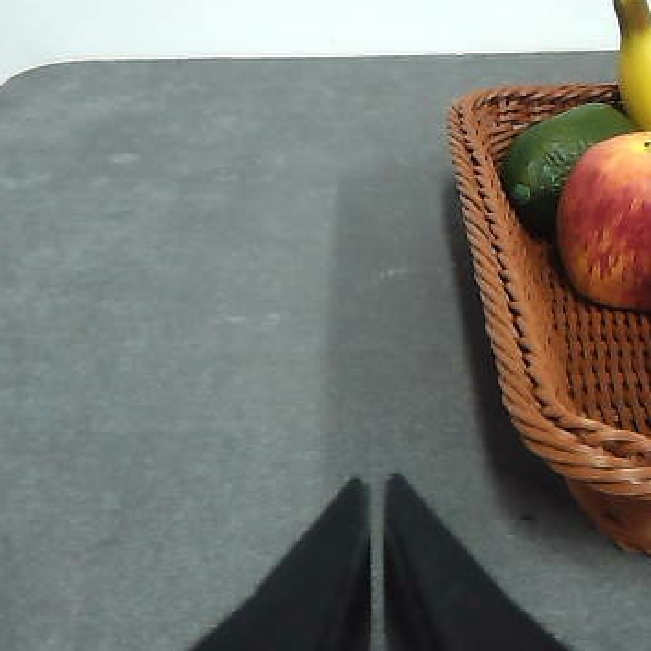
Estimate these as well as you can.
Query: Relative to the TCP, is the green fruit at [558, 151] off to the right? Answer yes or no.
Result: Yes
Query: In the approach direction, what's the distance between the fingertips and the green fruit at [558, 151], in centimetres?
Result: 27.9 cm
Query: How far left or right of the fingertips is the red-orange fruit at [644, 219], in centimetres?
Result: Right by 10.1 cm
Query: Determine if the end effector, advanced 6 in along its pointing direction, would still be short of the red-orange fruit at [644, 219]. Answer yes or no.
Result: Yes
